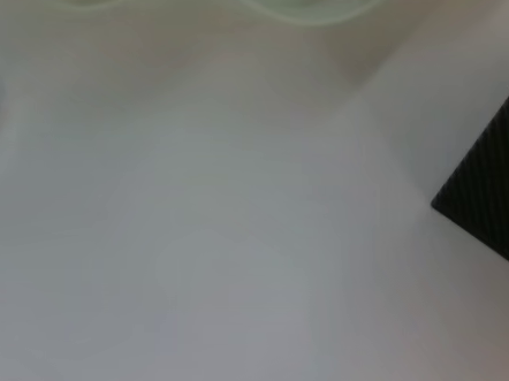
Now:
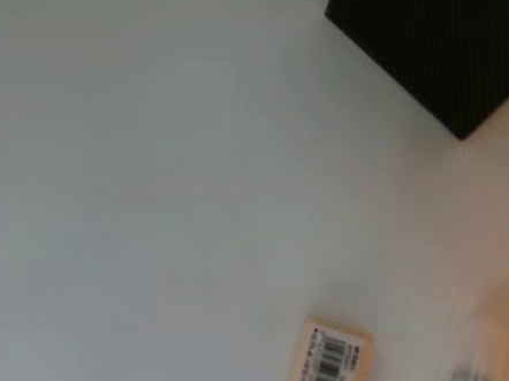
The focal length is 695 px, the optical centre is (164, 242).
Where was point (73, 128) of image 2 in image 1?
[144, 375]
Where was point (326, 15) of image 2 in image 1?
[433, 206]
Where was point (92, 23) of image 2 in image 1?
[150, 240]
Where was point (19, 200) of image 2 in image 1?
out of view
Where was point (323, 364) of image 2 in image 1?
out of view
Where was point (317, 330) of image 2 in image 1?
out of view
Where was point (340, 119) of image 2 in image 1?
[475, 331]
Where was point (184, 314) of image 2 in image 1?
out of view
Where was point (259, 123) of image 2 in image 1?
[375, 346]
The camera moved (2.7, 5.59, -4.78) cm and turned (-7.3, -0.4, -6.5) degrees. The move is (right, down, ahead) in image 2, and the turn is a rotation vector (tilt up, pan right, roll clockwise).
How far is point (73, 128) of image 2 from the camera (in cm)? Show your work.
In image 1: (144, 375)
Lens distortion: small
With the camera's turn undone = (144, 375) rotated by (7.3, 0.4, 6.5) degrees = (139, 282)
Shift in y = 282 - 128 = 154 px
Pixels from centre = 282 - 242 = 40 px
Depth = (focal length · move down - pixels from centre · move ahead) / shift = (695 · 5.59 - 40 · (-4.78)) / 154 = (3885.05 - (-191.2)) / 154 = 4076.25 / 154 = 26.5 cm
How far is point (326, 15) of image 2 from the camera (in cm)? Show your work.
In image 1: (433, 206)
Lens distortion: small
With the camera's turn undone = (433, 206) rotated by (7.3, 0.4, 6.5) degrees = (449, 148)
Shift in y = 148 - 15 = 133 px
Pixels from centre = 148 - 242 = -94 px
Depth = (focal length · move down - pixels from centre · move ahead) / shift = (695 · 5.59 - (-94) · (-4.78)) / 133 = (3885.05 - 449.32) / 133 = 3435.73 / 133 = 25.8 cm
